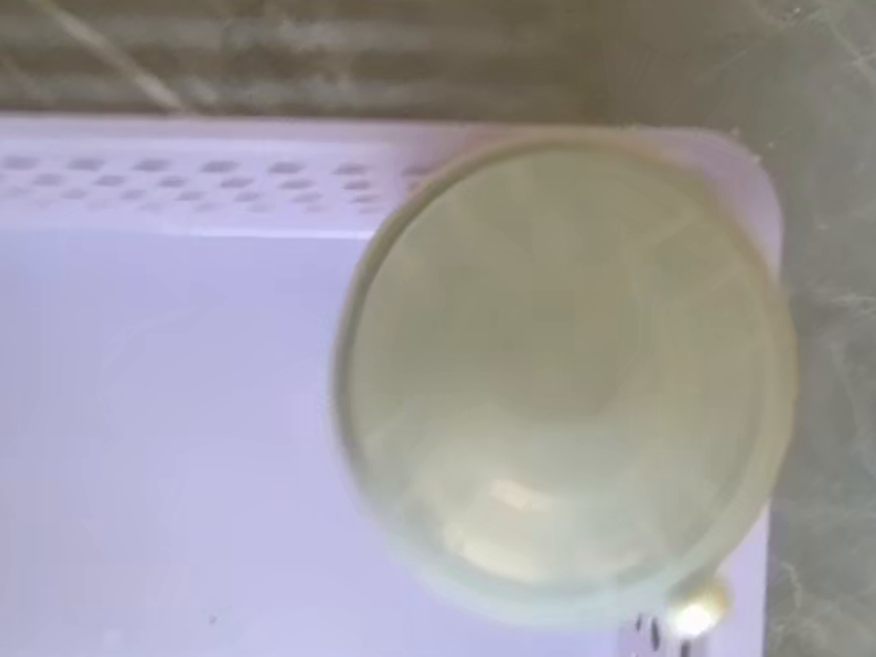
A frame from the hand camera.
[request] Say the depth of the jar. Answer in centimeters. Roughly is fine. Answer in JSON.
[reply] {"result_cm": 12}
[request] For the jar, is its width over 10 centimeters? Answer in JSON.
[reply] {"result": false}
